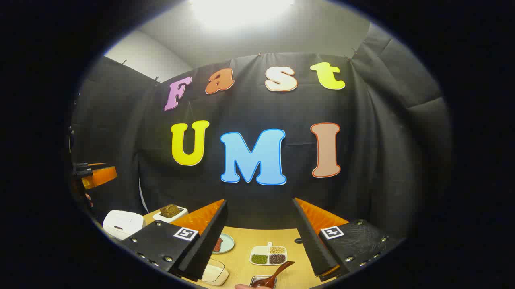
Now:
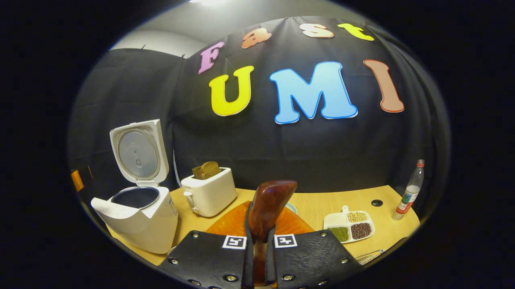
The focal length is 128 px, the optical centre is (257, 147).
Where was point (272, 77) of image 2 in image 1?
[222, 138]
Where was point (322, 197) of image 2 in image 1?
[256, 234]
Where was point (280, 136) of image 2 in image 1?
[224, 189]
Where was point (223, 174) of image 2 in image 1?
[182, 214]
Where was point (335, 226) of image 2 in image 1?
[259, 254]
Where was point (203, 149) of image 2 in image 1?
[165, 186]
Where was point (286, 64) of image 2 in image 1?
[238, 123]
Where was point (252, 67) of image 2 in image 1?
[207, 123]
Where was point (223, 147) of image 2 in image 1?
[181, 189]
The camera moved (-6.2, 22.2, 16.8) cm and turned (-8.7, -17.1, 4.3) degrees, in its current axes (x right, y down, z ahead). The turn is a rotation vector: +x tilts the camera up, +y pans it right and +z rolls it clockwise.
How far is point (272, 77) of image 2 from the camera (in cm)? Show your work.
In image 1: (222, 138)
Lens distortion: too large to triangulate
Depth ≈ 53.1 cm
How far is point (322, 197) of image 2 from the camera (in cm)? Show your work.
In image 1: (256, 234)
Lens distortion: too large to triangulate
Depth ≈ 45.8 cm
